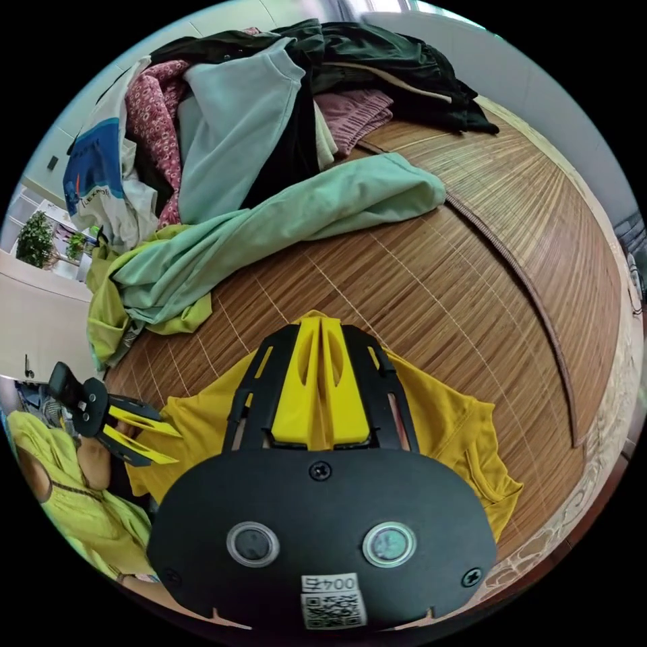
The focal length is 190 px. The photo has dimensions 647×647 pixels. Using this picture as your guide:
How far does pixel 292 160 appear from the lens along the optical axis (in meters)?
0.167

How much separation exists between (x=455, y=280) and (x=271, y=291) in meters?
0.208

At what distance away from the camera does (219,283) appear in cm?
22.9

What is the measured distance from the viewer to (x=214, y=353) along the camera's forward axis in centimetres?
21.5

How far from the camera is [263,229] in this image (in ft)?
0.567

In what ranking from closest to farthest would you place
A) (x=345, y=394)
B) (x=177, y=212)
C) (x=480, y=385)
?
(x=345, y=394), (x=480, y=385), (x=177, y=212)

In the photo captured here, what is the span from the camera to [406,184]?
0.151 m

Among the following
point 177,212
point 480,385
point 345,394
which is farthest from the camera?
point 177,212

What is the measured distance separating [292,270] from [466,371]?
0.220m

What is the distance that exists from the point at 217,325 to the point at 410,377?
232mm

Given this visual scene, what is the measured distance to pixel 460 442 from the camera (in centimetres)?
14.0

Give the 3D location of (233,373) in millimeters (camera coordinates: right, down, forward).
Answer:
(-105, 53, 197)

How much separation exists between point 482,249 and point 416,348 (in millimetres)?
152

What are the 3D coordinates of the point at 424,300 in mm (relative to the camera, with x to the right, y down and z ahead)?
(103, -28, 175)

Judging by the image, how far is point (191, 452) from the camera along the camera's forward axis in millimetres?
191

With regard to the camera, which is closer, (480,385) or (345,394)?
(345,394)

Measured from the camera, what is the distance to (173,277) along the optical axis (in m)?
0.179

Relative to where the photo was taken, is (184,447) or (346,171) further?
(184,447)

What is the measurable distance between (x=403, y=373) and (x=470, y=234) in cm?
18.9

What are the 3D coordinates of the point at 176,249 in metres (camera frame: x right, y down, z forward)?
(-0.174, -0.093, 0.168)

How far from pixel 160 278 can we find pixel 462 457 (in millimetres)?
411

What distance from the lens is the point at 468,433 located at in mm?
139

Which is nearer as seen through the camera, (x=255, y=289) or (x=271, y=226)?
(x=271, y=226)
